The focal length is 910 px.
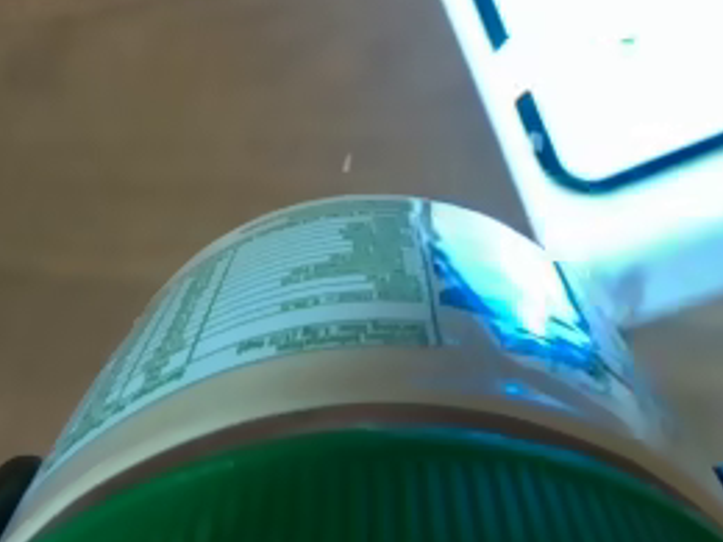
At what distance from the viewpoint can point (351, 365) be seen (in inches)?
2.84

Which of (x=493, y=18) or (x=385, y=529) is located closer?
(x=385, y=529)

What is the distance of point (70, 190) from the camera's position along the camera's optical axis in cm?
39.4

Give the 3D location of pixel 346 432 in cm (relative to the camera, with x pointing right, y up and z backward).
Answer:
(-0.1, -1.1, -6.5)

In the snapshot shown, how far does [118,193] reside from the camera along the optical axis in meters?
0.383

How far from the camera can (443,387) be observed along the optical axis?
0.229 ft

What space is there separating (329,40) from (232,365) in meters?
0.299

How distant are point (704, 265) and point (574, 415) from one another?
0.204m

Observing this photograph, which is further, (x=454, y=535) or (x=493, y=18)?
(x=493, y=18)

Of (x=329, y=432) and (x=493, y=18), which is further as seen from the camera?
(x=493, y=18)

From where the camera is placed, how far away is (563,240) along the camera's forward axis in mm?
241

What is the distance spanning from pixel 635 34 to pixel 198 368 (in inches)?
7.42

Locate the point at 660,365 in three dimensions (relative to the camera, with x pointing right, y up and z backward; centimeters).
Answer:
(9.4, -2.9, -28.3)

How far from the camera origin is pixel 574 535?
0.197 ft

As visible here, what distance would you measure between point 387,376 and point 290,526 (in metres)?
0.016

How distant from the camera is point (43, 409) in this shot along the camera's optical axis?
37.3 centimetres

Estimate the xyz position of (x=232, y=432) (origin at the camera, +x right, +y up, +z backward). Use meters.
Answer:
(-0.009, -0.012, -0.067)

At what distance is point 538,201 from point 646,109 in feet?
0.123

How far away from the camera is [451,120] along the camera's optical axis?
32.8 cm

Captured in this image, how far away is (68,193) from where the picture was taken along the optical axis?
394mm

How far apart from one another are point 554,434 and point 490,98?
0.612 feet
